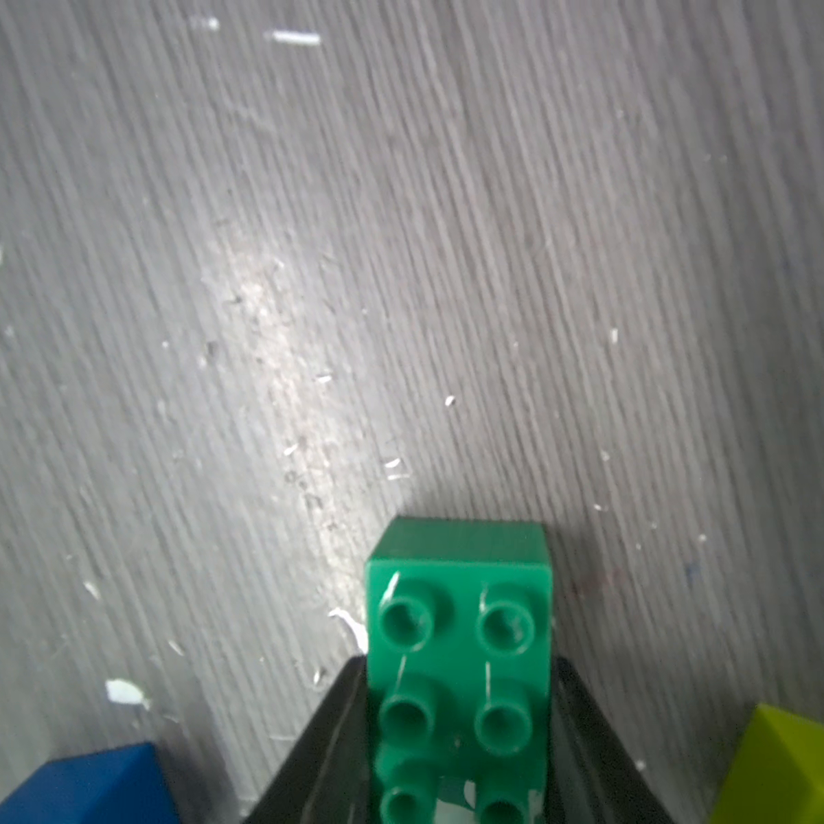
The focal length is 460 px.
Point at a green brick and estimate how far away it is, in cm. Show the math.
Position in the image: (457, 576)
Endpoints: (368, 671), (550, 671)
Size in the image = 550 - 368 = 182 px
Actual size: about 3.0 cm
Distance from the camera = focal length * actual size / size in the image = 460 * 3.0 / 182 = 7.6 cm
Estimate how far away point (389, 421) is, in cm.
9.4
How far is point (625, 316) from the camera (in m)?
0.09
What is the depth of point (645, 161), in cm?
8.3
